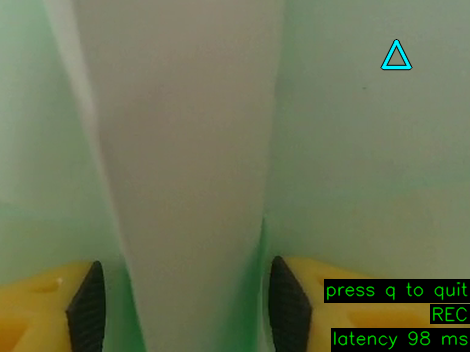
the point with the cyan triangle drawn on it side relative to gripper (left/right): Right.
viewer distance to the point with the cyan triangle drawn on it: 3.7 inches.
